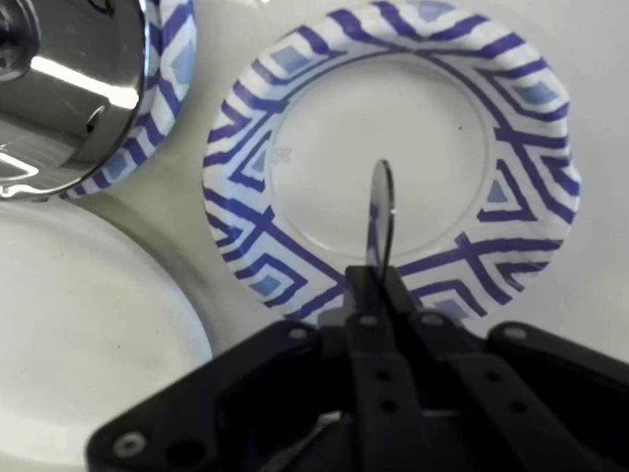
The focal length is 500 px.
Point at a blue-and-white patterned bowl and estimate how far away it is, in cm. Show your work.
Position in the image: (406, 83)
Edge pixels: (204, 165), (570, 155)
Size in the image = √((570 - 204)² + (165 - 155)²) = 366 px
Actual size ≈ 14.2 cm
Depth = focal length × actual size / size in the image = 500 × 14.2 / 366 = 19.4 cm
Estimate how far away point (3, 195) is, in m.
0.19
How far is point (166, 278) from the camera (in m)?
0.26
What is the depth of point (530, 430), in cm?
8.1
